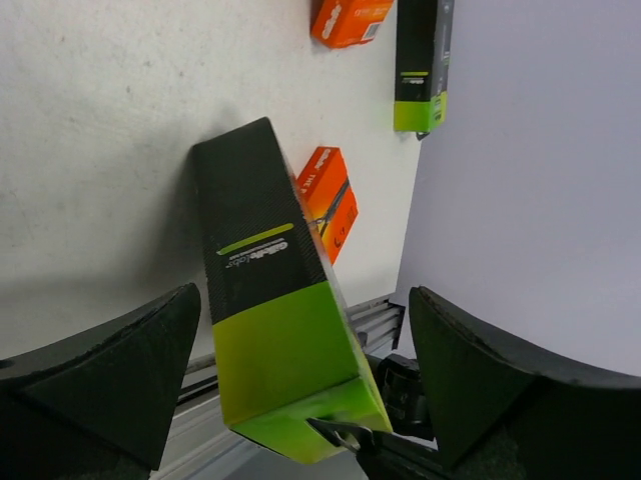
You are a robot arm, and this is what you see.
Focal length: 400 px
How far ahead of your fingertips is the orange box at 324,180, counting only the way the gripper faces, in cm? approximately 20.4 centimeters
